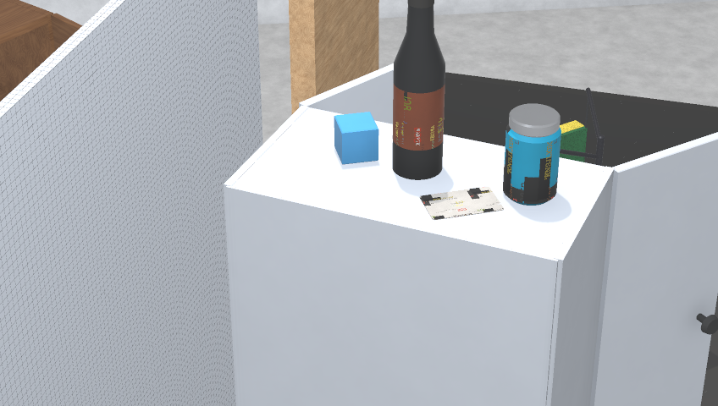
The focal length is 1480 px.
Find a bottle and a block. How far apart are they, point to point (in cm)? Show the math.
Bottle: pixel (418, 97), depth ≈ 169.0 cm
Block: pixel (356, 138), depth ≈ 176.2 cm
Difference in the image plane ≈ 8.4 cm
Depth difference = 176.2 − 169.0 = 7.2 cm
Straight-line distance = √(difference in the image plane² + depth difference²) = √(8.4² + 7.2²) = 11.1 cm
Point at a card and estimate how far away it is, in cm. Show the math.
Position in the image: (461, 203)
Edge pixels: (426, 208), (496, 198)
Size in the image = √((496 − 426)² + (208 − 198)²) = 71 px
Real size ≈ 8.4 cm
Distance = focal length × real size ÷ size in the image = 1480 × 8.4 ÷ 71 = 175.1 cm
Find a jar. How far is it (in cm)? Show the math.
Position in the image: (532, 154)
Edge pixels: (529, 205), (535, 104)
Size in the image = √((535 − 529)² + (205 − 104)²) = 101 px
Real size ≈ 11.6 cm
Distance = focal length × real size ÷ size in the image = 1480 × 11.6 ÷ 101 = 170.0 cm
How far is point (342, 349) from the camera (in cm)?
178.6
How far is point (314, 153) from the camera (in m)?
1.802
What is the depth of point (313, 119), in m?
1.876
